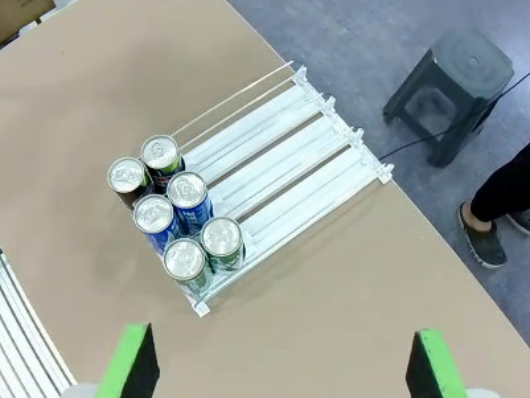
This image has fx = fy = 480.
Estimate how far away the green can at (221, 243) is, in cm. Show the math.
Real size ≈ 5.1 cm
Opposite edges: (202, 243), (243, 243)
Size in the image = 243 − 202 = 41 px
Distance from the camera = focal length × real size ÷ size in the image = 480 × 5.1 ÷ 41 = 59.7 cm
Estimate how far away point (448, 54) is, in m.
1.45
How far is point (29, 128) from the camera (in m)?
0.78
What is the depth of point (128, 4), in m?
0.88
